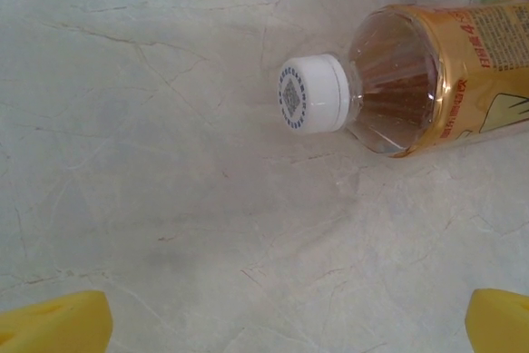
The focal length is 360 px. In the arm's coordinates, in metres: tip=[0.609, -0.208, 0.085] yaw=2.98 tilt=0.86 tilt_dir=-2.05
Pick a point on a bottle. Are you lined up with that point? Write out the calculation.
Bottle: at (428, 77)
Going straight down, the gripper lands at: (239, 307)
Error right in the image ≈ 0.054 m
Error up in the image ≈ 0.080 m
Image right, in the arm's axes = (cos(yaw), sin(yaw)) = (cos(2.98), sin(2.98)) = (-0.987, 0.161)
Image up, in the arm's axes = (-sin(yaw), cos(yaw)) = (-0.161, -0.987)
Move = error right · image right + error up · image up = 0.054 · (-0.987, 0.161) + 0.080 · (-0.161, -0.987) = (-0.066, -0.070) m
New position = tip + move = (0.609, -0.208) + (-0.066, -0.070) = (0.543, -0.278) m
Distance to move = √((-0.066)² + (-0.070)²) = 0.096 m
Lined up (within 0.02 m)? 0.096 ≥ 0.02, so no
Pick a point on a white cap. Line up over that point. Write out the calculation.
White cap: at (313, 83)
Going straight down, the gripper lands at: (239, 307)
Error right in the image ≈ 0.012 m
Error up in the image ≈ 0.076 m
Image right, in the arm's axes = (cos(yaw), sin(yaw)) = (cos(2.98), sin(2.98)) = (-0.987, 0.161)
Image up, in the arm's axes = (-sin(yaw), cos(yaw)) = (-0.161, -0.987)
Move = error right · image right + error up · image up = 0.012 · (-0.987, 0.161) + 0.076 · (-0.161, -0.987) = (-0.024, -0.073) m
New position = tip + move = (0.609, -0.208) + (-0.024, -0.073) = (0.585, -0.281) m
Distance to move = √((-0.024)² + (-0.073)²) = 0.077 m
Lined up to begin with (within 0.02 m)? 0.077 ≥ 0.02, so no
